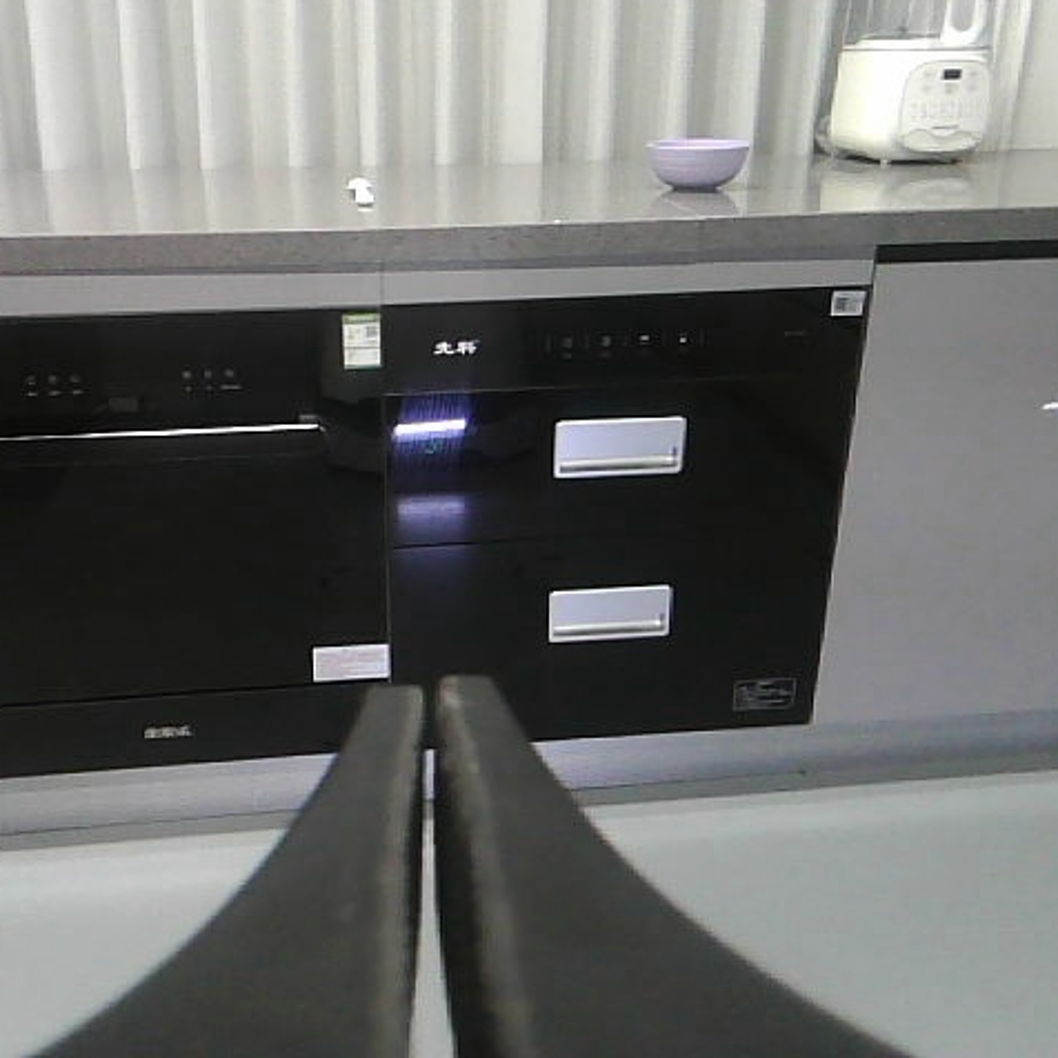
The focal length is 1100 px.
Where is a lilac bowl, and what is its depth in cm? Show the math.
Position in the image: (696, 161)
Opposite edges: (652, 165), (743, 165)
Size in pixels = 743 - 652 = 91 px
Physical size: about 11.6 cm
Distance from the camera = focal length * physical size / size in pixels = 1100 * 11.6 / 91 = 140.2 cm
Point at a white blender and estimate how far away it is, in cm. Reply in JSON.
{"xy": [912, 76], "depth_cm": 163.9}
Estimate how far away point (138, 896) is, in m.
1.419
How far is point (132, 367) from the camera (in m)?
1.272
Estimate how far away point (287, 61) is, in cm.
176.2
